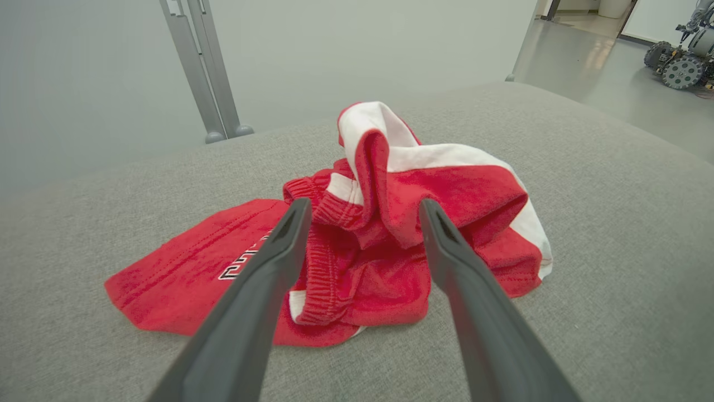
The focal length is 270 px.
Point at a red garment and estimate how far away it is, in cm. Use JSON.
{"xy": [363, 286], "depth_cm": 16.2}
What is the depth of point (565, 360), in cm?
16.5
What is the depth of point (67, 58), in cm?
41.8
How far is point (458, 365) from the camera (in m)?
0.16
